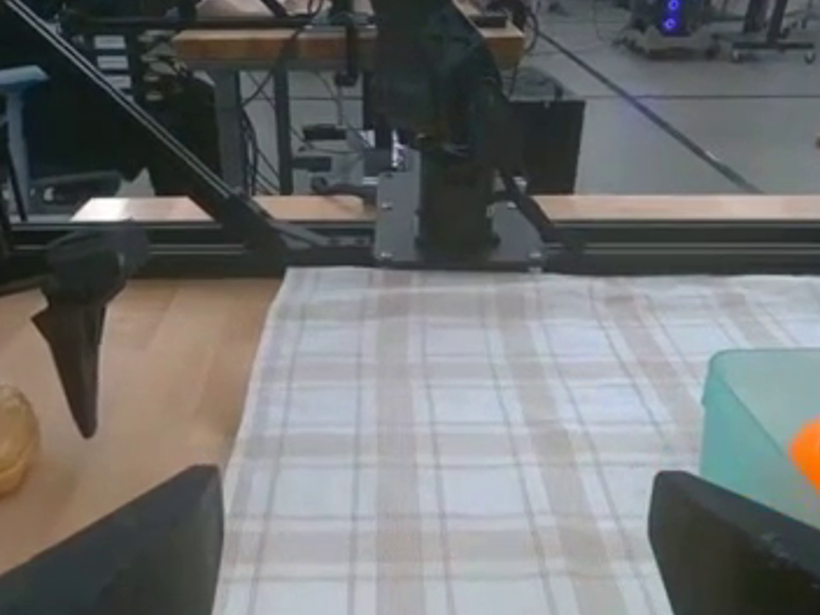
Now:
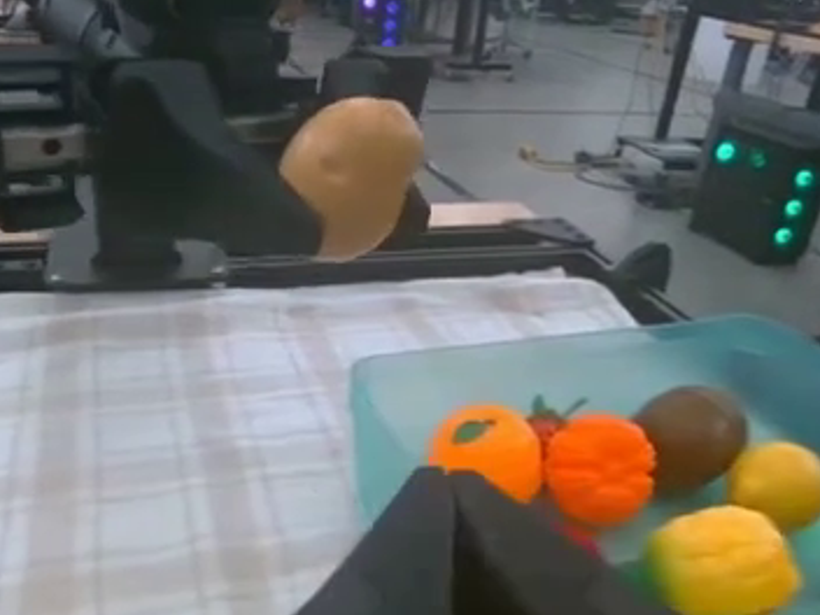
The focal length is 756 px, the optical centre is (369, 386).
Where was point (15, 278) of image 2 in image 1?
[347, 253]
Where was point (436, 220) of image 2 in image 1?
[758, 212]
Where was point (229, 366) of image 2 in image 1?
[551, 350]
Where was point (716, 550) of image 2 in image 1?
out of view
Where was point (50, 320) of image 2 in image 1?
[379, 293]
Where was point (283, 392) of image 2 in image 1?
[607, 380]
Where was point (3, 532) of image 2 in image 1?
[356, 483]
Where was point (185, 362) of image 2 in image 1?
[508, 343]
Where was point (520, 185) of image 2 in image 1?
[814, 177]
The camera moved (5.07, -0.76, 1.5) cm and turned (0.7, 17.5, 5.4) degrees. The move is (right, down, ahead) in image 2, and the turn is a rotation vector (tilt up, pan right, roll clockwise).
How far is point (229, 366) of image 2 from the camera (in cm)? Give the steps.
Same point in image 1: (551, 350)
Lens distortion: small
With the camera's turn undone = (551, 350) rotated by (-0.7, -17.5, -5.4) degrees = (313, 354)
Shift in x = 313 - 229 = 84 px
Pixels from centre = 313 - 369 = -56 px
Depth = (focal length * move right - pixels from centre * move ahead) / shift = (756 * 5.07 - (-56) * 1.5) / 84 = (3832.92 - (-84)) / 84 = 3916.92 / 84 = 46.6 cm
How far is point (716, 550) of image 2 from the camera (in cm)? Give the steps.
Same point in image 1: out of view, so can't triangulate
Depth: about 29.1 cm
